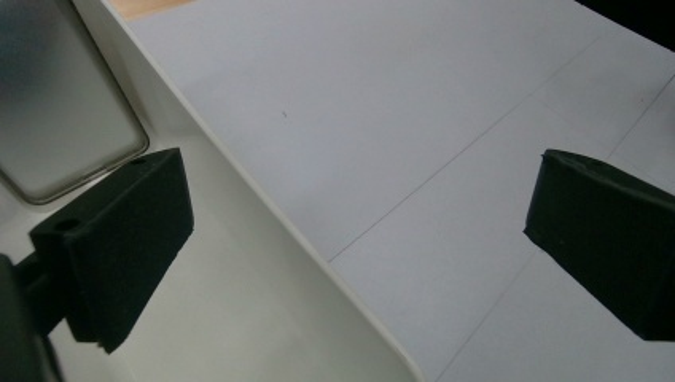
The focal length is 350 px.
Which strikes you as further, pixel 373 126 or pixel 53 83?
pixel 373 126

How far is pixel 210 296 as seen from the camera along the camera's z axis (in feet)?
0.661

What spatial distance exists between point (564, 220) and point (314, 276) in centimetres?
8.8

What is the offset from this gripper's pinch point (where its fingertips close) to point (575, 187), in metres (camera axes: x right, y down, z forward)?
(0.047, 0.004, -0.033)

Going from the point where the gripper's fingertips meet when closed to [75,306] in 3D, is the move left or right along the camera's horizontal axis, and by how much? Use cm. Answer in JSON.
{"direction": "left", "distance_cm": 4.9}

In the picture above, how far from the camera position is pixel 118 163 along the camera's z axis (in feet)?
0.781

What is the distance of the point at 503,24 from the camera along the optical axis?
42.1cm

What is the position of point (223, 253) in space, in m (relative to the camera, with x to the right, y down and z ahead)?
(-0.071, 0.039, 0.216)

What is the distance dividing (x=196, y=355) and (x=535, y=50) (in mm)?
454

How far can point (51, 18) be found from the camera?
187 millimetres

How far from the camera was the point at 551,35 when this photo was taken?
0.424m

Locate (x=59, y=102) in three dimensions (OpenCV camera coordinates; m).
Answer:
(-0.165, -0.053, 0.204)

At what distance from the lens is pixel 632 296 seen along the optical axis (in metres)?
0.065

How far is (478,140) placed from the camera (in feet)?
1.006

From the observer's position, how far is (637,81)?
0.397m

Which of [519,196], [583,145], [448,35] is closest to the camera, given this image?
[519,196]

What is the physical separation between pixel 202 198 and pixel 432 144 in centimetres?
18.9

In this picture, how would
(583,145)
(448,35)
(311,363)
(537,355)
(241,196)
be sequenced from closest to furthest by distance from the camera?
(241,196) < (311,363) < (537,355) < (583,145) < (448,35)

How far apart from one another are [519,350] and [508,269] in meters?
0.053

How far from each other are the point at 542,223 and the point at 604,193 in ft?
0.060

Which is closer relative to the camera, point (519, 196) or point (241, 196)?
point (241, 196)

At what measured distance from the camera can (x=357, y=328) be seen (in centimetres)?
12.9

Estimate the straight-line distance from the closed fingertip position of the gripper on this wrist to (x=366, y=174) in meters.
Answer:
0.162

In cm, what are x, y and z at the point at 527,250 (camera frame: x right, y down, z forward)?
(14.0, 4.4, 25.3)

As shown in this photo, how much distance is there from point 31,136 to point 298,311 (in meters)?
0.186

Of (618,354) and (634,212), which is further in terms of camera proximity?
(618,354)

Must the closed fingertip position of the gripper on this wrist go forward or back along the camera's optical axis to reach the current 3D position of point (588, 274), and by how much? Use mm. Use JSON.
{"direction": "back", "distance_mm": 34}
